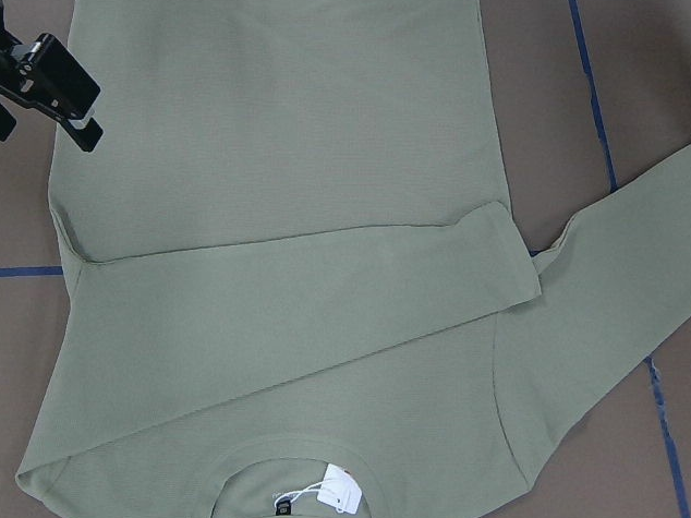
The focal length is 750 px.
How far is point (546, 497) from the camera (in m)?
0.748
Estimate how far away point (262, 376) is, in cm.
77.8
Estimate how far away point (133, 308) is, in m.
0.801
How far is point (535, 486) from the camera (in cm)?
74.9
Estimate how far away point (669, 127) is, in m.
0.928
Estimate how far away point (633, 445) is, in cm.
76.6
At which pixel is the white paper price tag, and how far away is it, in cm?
(339, 490), 73.8 cm
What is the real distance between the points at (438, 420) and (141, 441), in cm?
30.1
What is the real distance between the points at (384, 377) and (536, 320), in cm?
17.8
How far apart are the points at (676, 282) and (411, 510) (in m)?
0.386
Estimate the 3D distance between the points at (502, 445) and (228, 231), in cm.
36.5
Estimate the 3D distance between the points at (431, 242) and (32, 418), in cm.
45.0
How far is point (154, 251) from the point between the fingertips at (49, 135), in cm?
26.6
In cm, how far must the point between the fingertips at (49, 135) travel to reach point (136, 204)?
26.7
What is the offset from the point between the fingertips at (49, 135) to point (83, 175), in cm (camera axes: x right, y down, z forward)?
-6.0, 3.5, 26.7
